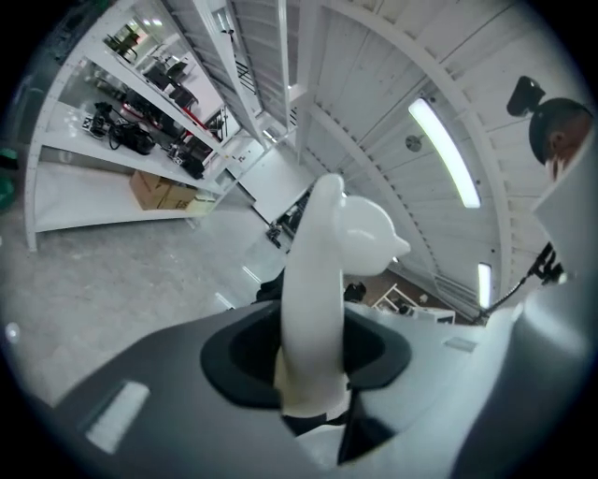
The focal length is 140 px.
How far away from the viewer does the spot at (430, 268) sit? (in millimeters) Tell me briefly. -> The spot at (430, 268) lies at roughly 2633 mm from the camera.
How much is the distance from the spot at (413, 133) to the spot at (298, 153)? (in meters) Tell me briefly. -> Straight-line distance, the spot at (413, 133) to the spot at (298, 153): 3.366 m.
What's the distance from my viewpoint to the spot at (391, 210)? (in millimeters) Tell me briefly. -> From where the picture was taken, the spot at (391, 210) is about 2803 mm away.
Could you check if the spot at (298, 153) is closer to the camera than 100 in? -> no
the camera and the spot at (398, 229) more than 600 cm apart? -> no
